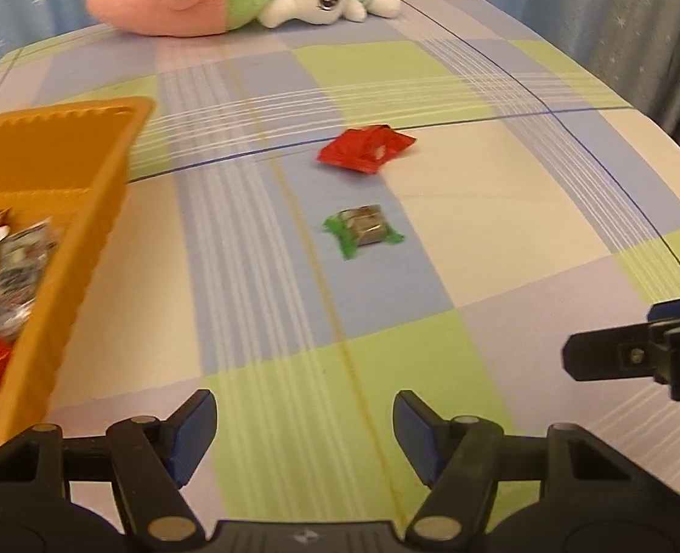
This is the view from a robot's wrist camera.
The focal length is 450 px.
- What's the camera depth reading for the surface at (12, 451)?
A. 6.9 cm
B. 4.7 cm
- A
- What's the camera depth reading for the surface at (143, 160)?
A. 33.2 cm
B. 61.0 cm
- A
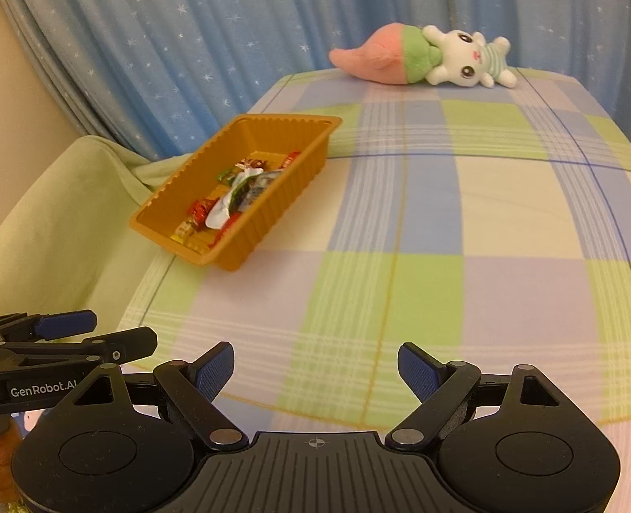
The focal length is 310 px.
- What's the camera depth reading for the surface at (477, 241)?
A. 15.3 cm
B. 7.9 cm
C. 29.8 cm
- C
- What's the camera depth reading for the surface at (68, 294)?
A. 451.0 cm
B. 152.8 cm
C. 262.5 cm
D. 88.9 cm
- D
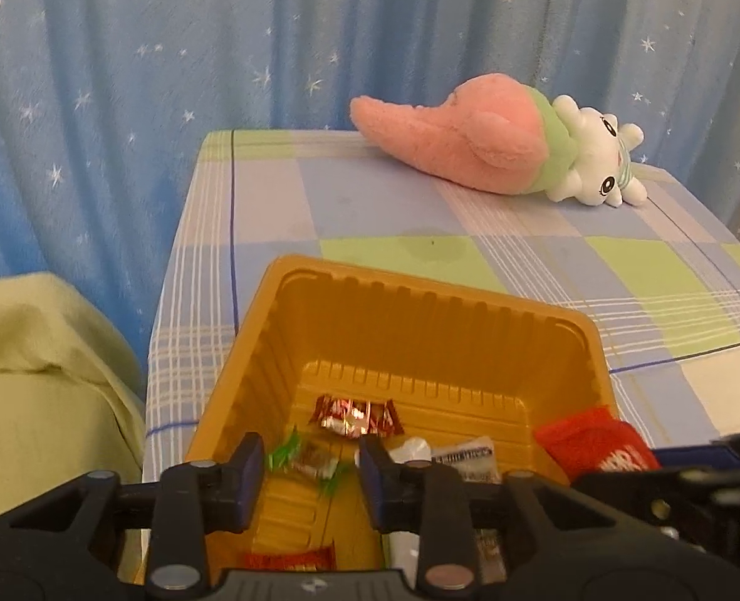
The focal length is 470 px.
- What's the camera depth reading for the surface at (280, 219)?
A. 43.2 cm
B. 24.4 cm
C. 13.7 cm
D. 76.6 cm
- A
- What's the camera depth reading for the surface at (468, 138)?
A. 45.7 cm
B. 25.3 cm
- A
